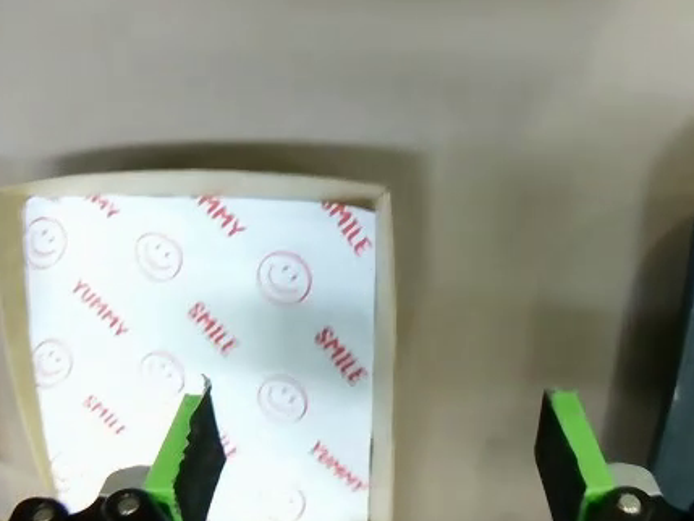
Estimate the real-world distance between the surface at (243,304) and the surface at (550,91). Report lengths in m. Roughly 0.11 m.
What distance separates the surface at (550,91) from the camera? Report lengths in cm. It's 15 cm away.
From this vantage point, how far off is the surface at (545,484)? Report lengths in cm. Somewhere near 13 cm.
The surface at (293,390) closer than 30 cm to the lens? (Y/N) Y
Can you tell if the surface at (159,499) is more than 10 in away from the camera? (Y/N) N
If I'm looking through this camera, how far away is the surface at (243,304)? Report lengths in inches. The camera is 7 in from the surface at (243,304).
